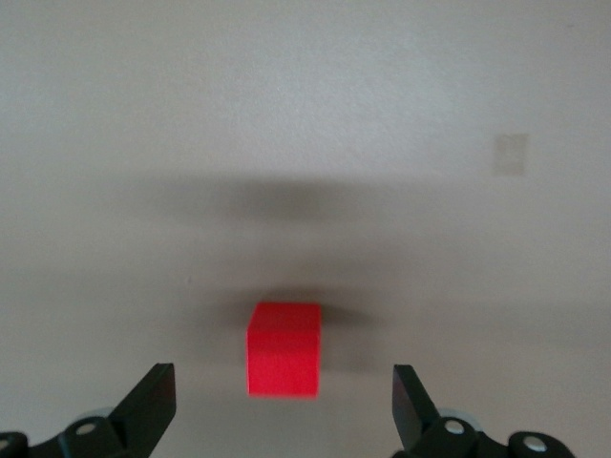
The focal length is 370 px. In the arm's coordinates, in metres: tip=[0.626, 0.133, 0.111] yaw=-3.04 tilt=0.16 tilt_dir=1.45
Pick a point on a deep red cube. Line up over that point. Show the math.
Deep red cube: pixel (283, 334)
Spot straight below the gripper: (300, 275)
Error right in the picture ≈ -0.009 m
Error up in the picture ≈ -0.024 m
Picture right, in the arm's axes = (cos(yaw), sin(yaw)) = (cos(-3.04), sin(-3.04)) = (-0.995, -0.101)
Picture up, in the arm's axes = (-sin(yaw), cos(yaw)) = (0.101, -0.995)
Move = error right × picture right + error up × picture up = -0.009 × (-0.995, -0.101) + (-0.024) × (0.101, -0.995) = (0.007, 0.025) m
Goal = tip + move = (0.626, 0.133) + (0.007, 0.025) = (0.633, 0.158) m
Length of the move = √(0.007² + 0.025²) = 0.026 m
Already lined up (within 0.02 m)? 0.026 ≥ 0.02, so no
